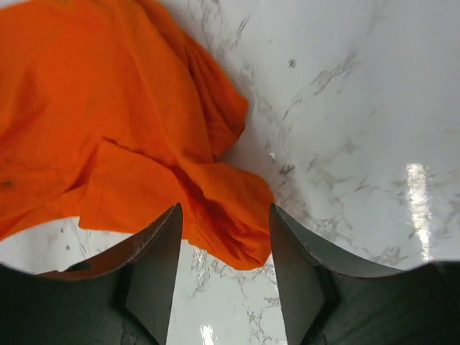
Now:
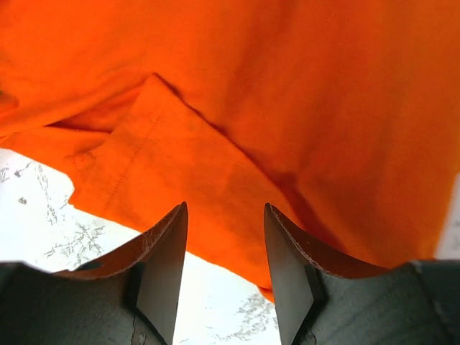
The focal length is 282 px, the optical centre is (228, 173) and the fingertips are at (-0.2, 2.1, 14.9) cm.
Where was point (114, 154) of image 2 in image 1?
[94, 188]
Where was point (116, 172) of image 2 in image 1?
[97, 198]
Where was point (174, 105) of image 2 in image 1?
[114, 149]
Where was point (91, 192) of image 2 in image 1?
[88, 215]
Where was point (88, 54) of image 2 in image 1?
[73, 143]
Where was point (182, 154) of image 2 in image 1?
[125, 174]
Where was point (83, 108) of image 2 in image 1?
[76, 171]
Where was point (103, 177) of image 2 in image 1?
[91, 203]
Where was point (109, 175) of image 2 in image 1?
[94, 201]
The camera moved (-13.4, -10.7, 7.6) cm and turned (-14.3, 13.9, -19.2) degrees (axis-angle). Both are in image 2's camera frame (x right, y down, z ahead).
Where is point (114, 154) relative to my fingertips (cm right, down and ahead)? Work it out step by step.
Match in image 1: (94, 188)
Lens distortion: small
Corrected for the turn = (94, 188) rotated by (14.3, -13.9, 19.2) degrees = (6, 46)
Disparity in x = 6 - 114 = -108 px
Pixels from centre = 6 - 228 = -222 px
Depth = (focal length * move right - pixels from centre * move ahead) / disparity = (282 * (-13.4) - (-222) * 7.6) / (-108) = (-3778.8 - (-1687.2)) / (-108) = -2091.6 / (-108) = 19.4 cm
Right of the camera = (x - centre x) * depth / focal length = (114 - 228) * 19.4 / 282 = -7.8 cm
Down from the camera = (y - centre y) * depth / focal length = (154 - 173) * 19.4 / 282 = -1.3 cm
Offset = (right, down, depth) - fingertips = (-7.8, -1.3, 19.4) - (-0.2, 2.1, 14.9) = (-7.6, -3.4, 4.5) cm
Would closing now pinch that exact spot? no
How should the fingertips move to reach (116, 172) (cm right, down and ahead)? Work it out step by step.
Match in image 1: (97, 198)
Lens distortion: small
Corrected for the turn = (97, 198) rotated by (14.3, -13.9, 19.2) degrees = (8, 59)
Disparity in y = 59 - 172 = -113 px
Pixels from centre = 59 - 173 = -114 px
Depth = (focal length * move down - pixels from centre * move ahead) / disparity = (282 * (-10.7) - (-114) * 7.6) / (-113) = (-3017.4 - (-866.4)) / (-113) = -2151 / (-113) = 19.0 cm
Right of the camera = (x - centre x) * depth / focal length = (116 - 228) * 19.0 / 282 = -7.5 cm
Down from the camera = (y - centre y) * depth / focal length = (172 - 173) * 19.0 / 282 = -0.1 cm
Offset = (right, down, depth) - fingertips = (-7.5, -0.1, 19.0) - (-0.2, 2.1, 14.9) = (-7.3, -2.2, 4.1) cm
Would closing now pinch that exact spot? no
